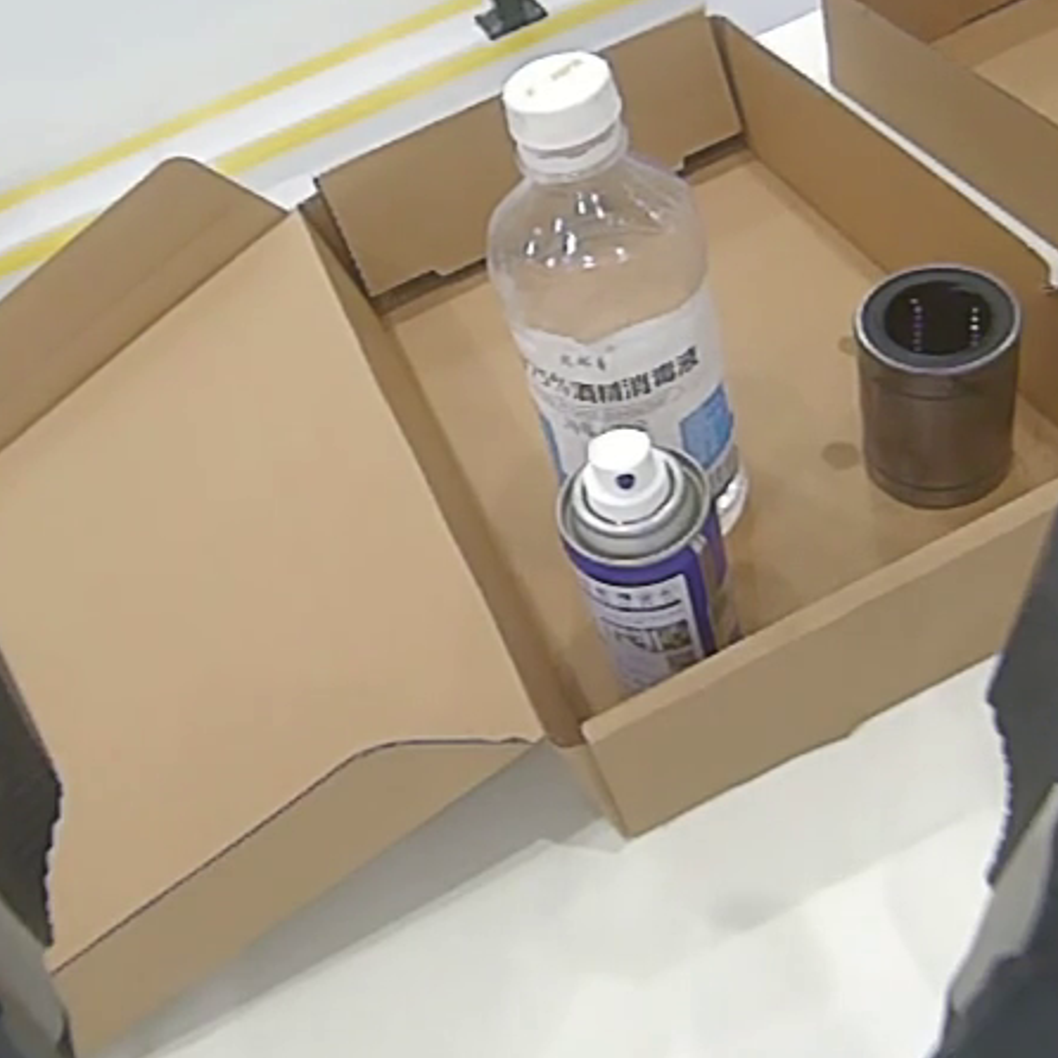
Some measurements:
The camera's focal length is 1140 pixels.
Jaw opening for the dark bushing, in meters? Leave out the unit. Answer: 0.048
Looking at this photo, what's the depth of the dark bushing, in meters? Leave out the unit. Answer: 0.349
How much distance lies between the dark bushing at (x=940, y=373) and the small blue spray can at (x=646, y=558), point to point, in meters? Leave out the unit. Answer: 0.119
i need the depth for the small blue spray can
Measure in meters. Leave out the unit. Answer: 0.304
